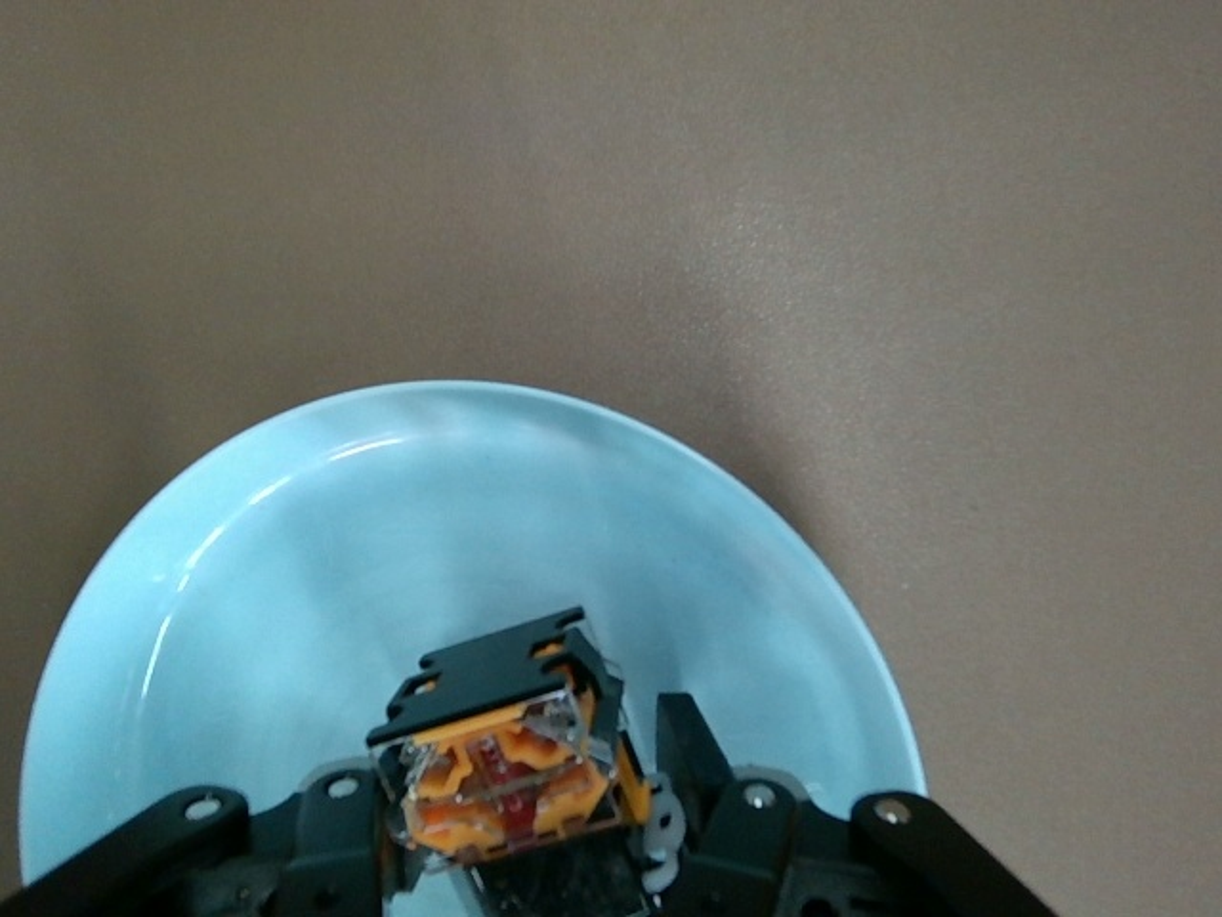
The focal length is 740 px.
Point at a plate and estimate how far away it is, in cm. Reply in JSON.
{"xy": [379, 526], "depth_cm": 15.7}
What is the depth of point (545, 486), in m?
0.153
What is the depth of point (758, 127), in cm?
15.5
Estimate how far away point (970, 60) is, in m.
0.151
